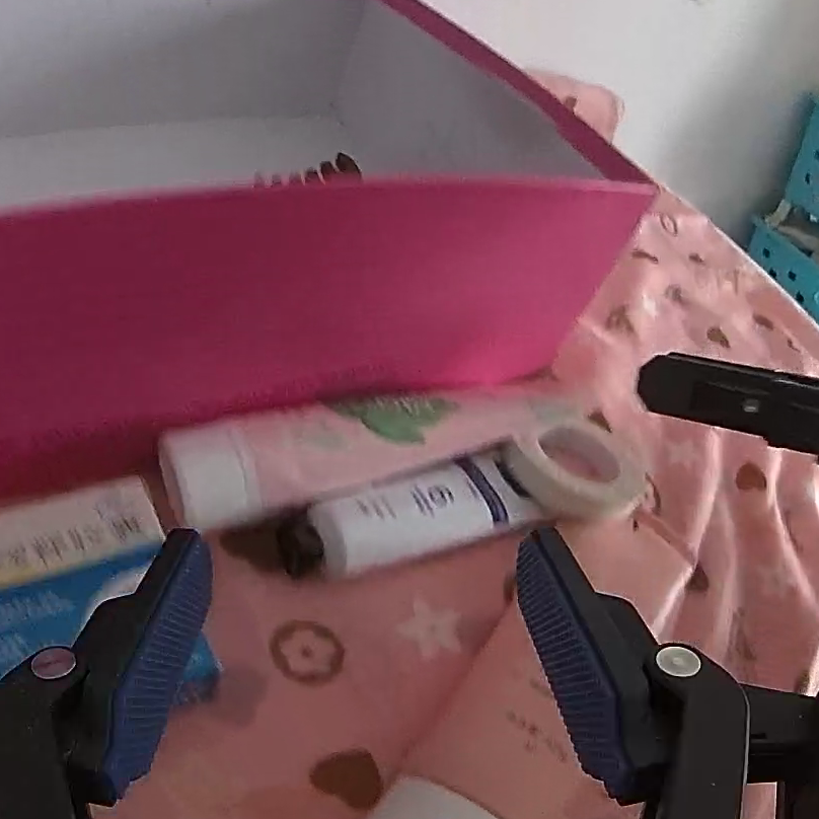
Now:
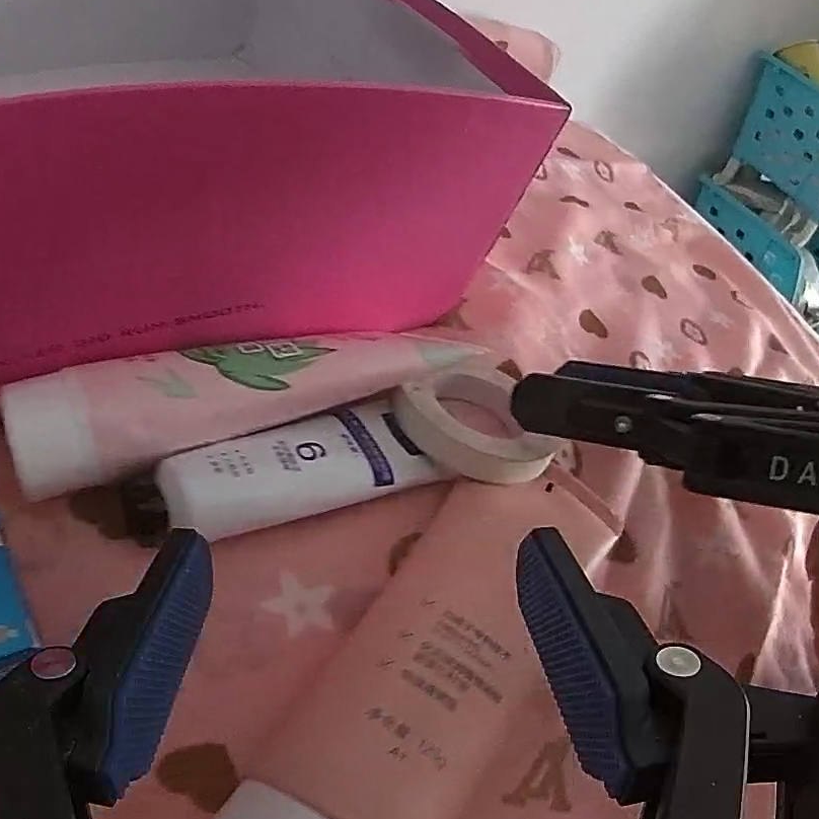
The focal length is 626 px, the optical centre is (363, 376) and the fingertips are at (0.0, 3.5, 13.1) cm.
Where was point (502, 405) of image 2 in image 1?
[594, 452]
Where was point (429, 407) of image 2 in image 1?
[535, 455]
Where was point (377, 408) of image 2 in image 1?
[492, 458]
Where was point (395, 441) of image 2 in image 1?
[508, 486]
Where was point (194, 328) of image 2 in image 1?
[333, 385]
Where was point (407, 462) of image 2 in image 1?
[519, 504]
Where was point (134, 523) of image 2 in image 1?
[290, 560]
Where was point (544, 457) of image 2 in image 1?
[632, 499]
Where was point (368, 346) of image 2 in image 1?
[487, 402]
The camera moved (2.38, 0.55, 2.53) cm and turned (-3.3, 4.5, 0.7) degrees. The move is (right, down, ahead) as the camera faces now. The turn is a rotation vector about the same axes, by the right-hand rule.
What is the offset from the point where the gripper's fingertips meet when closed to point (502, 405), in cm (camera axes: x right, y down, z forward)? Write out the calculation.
Same point in image 1: (594, 452)
Lens distortion: too large to triangulate
Depth by eye ~ 21.3 cm
Right of the camera = (x - centre x) * depth / focal length = (502 - 363) * 21.3 / 626 = 4.7 cm
Down from the camera = (y - centre y) * depth / focal length = (405 - 376) * 21.3 / 626 = 1.0 cm
From the fingertips = (right, down, depth) - fingertips = (4.7, 1.0, 21.3) - (0.0, 3.5, 13.1) = (4.7, -2.5, 8.2) cm
Between the fingers? no
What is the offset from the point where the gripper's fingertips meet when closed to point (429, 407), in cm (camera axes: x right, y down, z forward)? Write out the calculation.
Same point in image 1: (535, 455)
Lens distortion: too large to triangulate
Depth by eye ~ 19.4 cm
Right of the camera = (x - centre x) * depth / focal length = (429 - 363) * 19.4 / 626 = 2.0 cm
Down from the camera = (y - centre y) * depth / focal length = (407 - 376) * 19.4 / 626 = 1.0 cm
From the fingertips = (right, down, depth) - fingertips = (2.0, 1.0, 19.4) - (0.0, 3.5, 13.1) = (2.0, -2.5, 6.3) cm
Between the fingers? no
